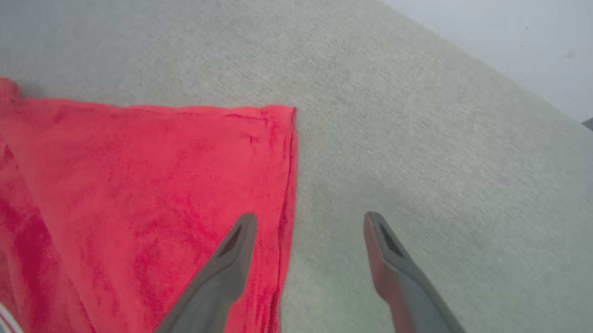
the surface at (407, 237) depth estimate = 201 millimetres
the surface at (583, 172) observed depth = 232 millimetres
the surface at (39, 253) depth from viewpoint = 177 millimetres
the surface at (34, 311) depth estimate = 166 millimetres
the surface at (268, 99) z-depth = 226 millimetres
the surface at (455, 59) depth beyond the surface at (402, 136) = 34 millimetres
